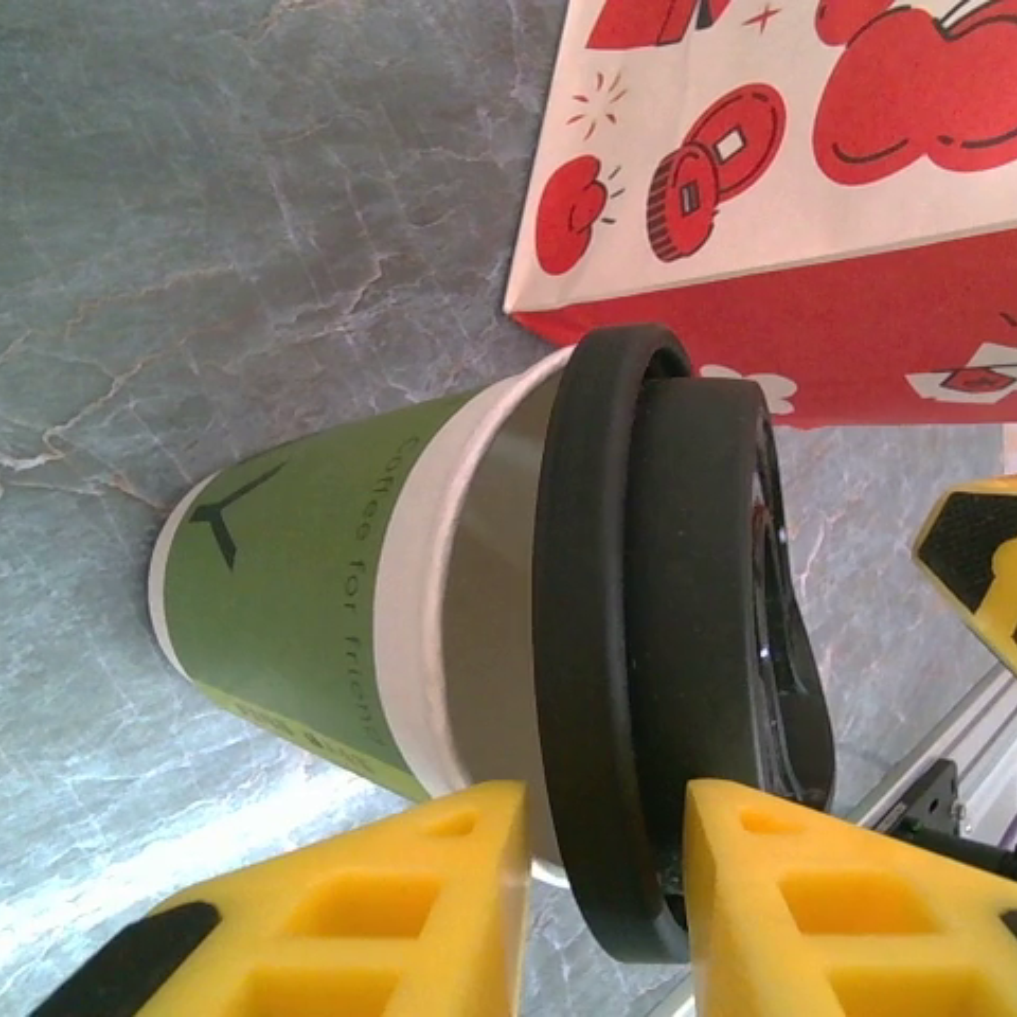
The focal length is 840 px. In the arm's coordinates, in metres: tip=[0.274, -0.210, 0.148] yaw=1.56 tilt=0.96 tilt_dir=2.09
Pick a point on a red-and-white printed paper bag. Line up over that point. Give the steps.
Red-and-white printed paper bag: pixel (946, 191)
Where the gripper would land: (606, 818)
Offset right in the picture ~ 0.119 m
Offset up in the picture ~ 0.101 m
Picture right, in the arm's axes = (cos(yaw), sin(yaw)) = (cos(1.56), sin(1.56)) = (0.011, 1.000)
Picture up, in the arm's axes = (-sin(yaw), cos(yaw)) = (-1.000, 0.011)
Move = offset right * picture right + offset up * picture up = 0.119 * (0.011, 1.000) + 0.101 * (-1.000, 0.011) = (-0.100, 0.120) m
New position = tip + move = (0.274, -0.210) + (-0.100, 0.120) = (0.174, -0.090) m
Distance to move = sqrt((-0.100)**2 + 0.120**2) = 0.156 m
Lined up before the move (within 0.02 m)? 0.156 >= 0.02, so no
